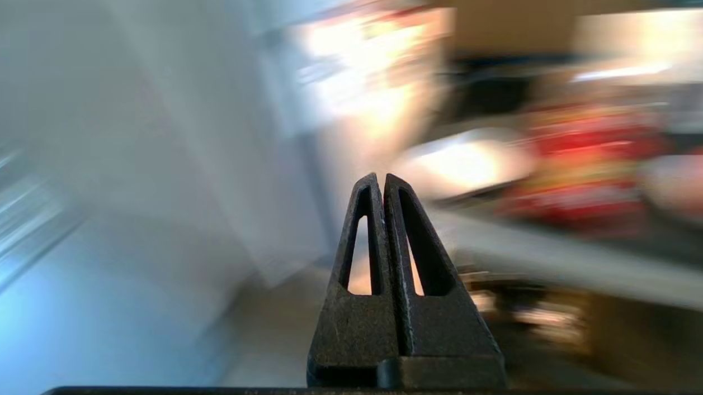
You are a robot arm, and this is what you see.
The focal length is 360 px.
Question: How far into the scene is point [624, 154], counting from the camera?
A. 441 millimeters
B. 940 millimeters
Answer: A. 441 millimeters

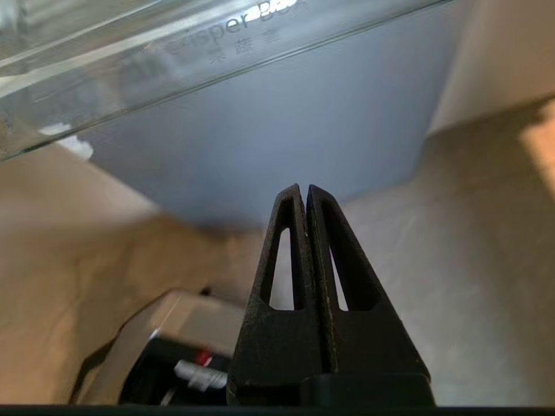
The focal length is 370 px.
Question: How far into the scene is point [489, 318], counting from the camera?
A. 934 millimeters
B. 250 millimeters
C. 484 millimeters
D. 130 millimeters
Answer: A. 934 millimeters

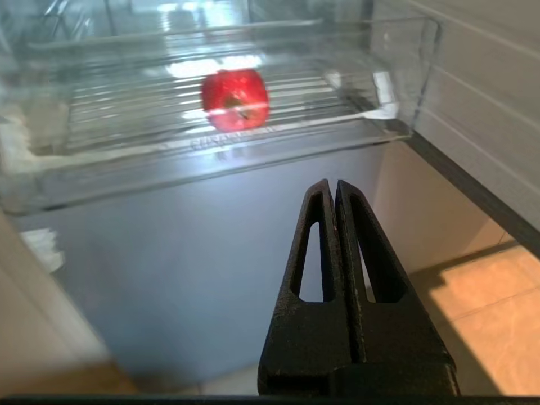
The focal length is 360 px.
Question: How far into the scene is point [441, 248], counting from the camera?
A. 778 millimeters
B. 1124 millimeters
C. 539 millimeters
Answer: B. 1124 millimeters

